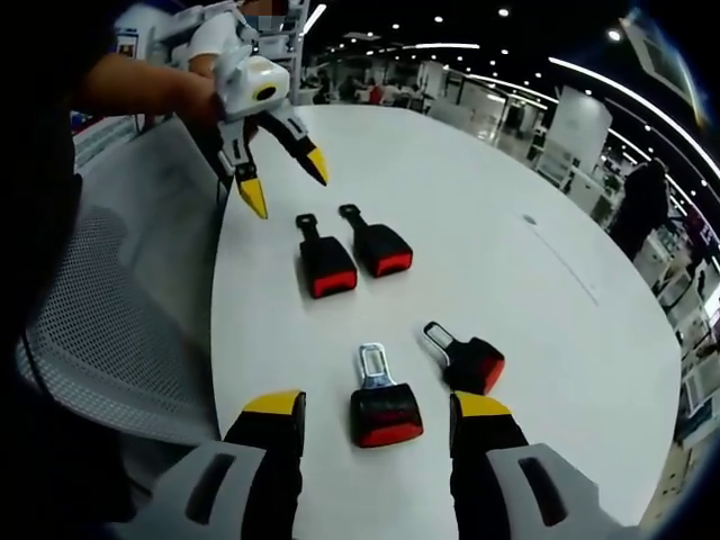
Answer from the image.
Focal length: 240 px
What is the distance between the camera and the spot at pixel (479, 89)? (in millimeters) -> 3152 millimeters
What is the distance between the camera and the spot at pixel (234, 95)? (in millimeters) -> 164 millimeters
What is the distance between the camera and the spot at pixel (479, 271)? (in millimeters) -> 317 millimeters
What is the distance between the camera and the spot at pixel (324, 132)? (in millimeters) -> 726 millimeters
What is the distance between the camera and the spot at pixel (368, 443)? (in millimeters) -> 148 millimeters
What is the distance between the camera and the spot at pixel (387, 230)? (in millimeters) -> 301 millimeters
